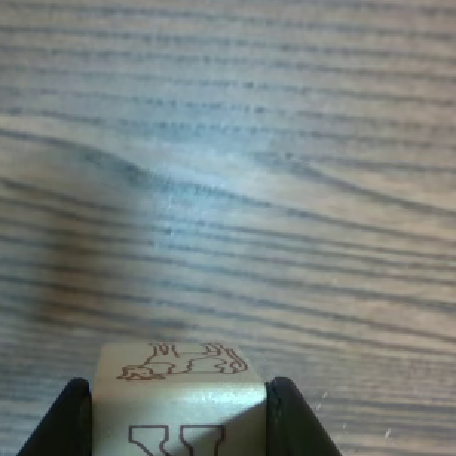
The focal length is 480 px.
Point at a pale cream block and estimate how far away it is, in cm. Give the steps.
Position in the image: (178, 392)
Endpoints: (94, 423), (265, 423)
Size in pixels = 265 - 94 = 171 px
Physical size: about 2.9 cm
Depth = focal length * physical size / size in pixels = 480 * 2.9 / 171 = 8.1 cm
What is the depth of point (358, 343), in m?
0.155
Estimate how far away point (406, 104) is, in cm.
15.6
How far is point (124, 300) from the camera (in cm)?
14.4
